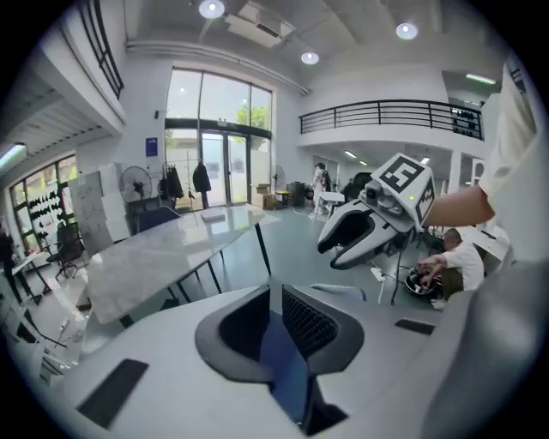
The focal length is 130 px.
Pixel (293, 259) sits 5.7 feet from the camera.
Comparing pixel (255, 181) with pixel (202, 224), the nearer to the camera is pixel (202, 224).
Between pixel (203, 155) and pixel (178, 222), the distance is 11.1 feet.
Of pixel (314, 160) and pixel (178, 222), the shallower in depth is pixel (178, 222).
In this photo, of pixel (215, 204) and pixel (203, 155), the more distant one is pixel (215, 204).
